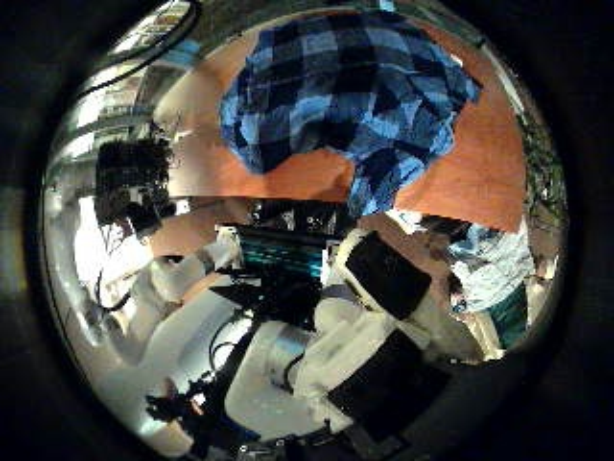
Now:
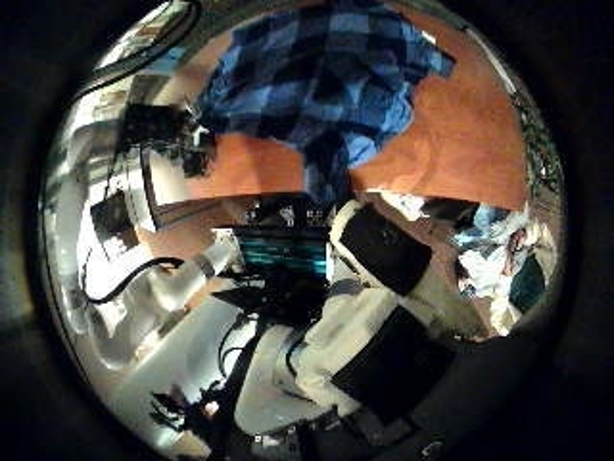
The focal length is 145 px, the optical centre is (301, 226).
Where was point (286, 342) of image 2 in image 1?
[279, 338]
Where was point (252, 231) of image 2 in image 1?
[254, 231]
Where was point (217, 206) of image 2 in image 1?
[221, 203]
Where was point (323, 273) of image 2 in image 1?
[317, 277]
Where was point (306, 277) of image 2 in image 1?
[301, 280]
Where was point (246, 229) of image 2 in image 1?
[248, 229]
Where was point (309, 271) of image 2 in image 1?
[305, 275]
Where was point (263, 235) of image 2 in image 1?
[264, 236]
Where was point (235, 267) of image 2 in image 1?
[233, 265]
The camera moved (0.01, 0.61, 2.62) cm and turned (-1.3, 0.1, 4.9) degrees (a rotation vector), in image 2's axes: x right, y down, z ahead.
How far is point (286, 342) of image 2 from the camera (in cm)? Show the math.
In image 1: (279, 338)
Lens distortion: too large to triangulate
Estimated depth ≈ 16.1 cm
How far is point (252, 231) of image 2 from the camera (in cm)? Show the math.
In image 1: (254, 231)
Lens distortion: small
Corrected for the turn = (254, 231) rotated by (1.3, -0.1, -4.9) degrees = (254, 232)
Shift in x = 254 − 252 = 2 px, too small to triangulate
Estimated depth ≈ 47.1 cm
